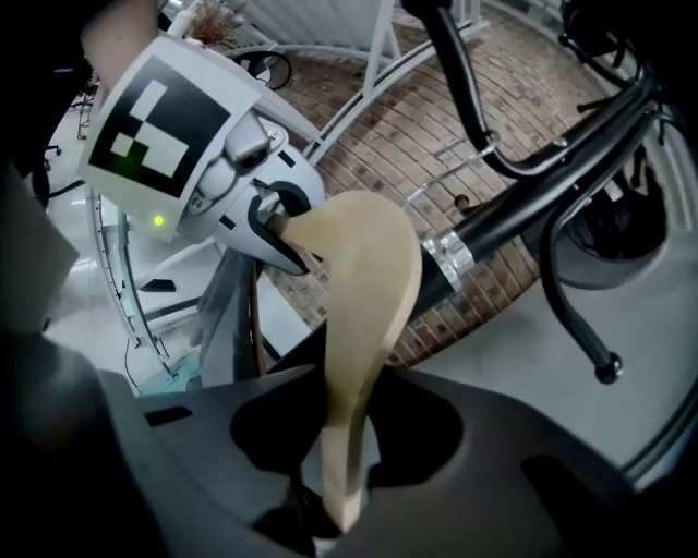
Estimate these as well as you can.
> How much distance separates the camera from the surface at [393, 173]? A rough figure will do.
Around 0.50 m.
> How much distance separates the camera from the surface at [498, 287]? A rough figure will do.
Around 0.45 m.
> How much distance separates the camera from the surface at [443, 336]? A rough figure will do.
Around 0.55 m.
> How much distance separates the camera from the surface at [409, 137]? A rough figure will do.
Around 0.45 m.
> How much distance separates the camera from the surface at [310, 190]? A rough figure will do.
Around 0.12 m.
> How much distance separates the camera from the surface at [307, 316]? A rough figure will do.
Around 0.77 m.
